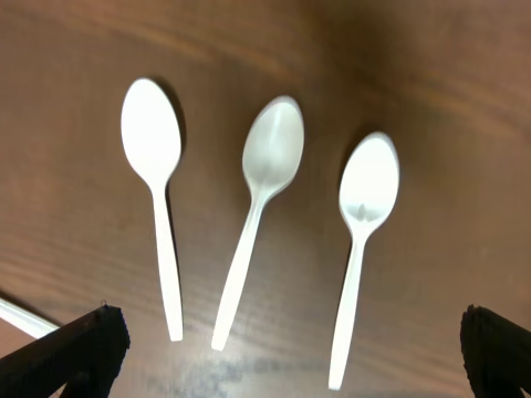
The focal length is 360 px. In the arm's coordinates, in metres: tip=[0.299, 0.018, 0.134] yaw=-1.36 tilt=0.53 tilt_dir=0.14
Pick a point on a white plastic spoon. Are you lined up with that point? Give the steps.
White plastic spoon: pixel (371, 175)
Where the gripper would land: (279, 265)
Offset right in the image: about 0.060 m
Offset up in the image: about 0.060 m
Image right, in the arm's axes = (cos(yaw), sin(yaw)) = (cos(-1.36), sin(-1.36)) = (0.209, -0.978)
Image up, in the arm's axes = (-sin(yaw), cos(yaw)) = (0.978, 0.209)
Move = offset right * image right + offset up * image up = 0.060 * (0.209, -0.978) + 0.060 * (0.978, 0.209) = (0.071, -0.046) m
Target = tip + move = (0.299, 0.018) + (0.071, -0.046) = (0.370, -0.028) m
Distance to move = sqrt(0.071^2 + (-0.046)^2) = 0.085 m
Lined up (within 0.02 m)? 0.085 >= 0.02, so no
